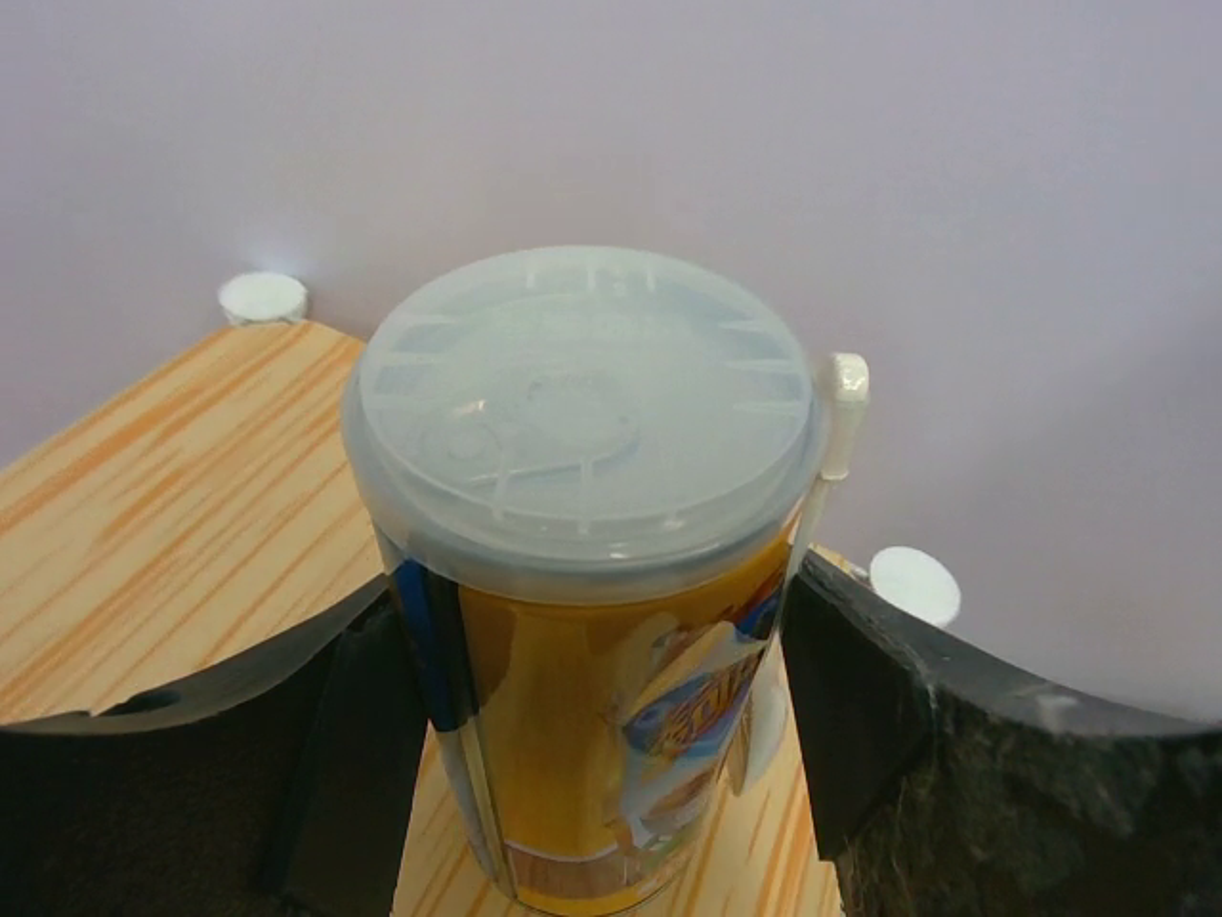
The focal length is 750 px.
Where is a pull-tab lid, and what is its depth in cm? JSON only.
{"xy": [579, 411], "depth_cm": 9.3}
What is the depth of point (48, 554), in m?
0.238
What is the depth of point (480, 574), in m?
0.082
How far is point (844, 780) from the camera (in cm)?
10.4
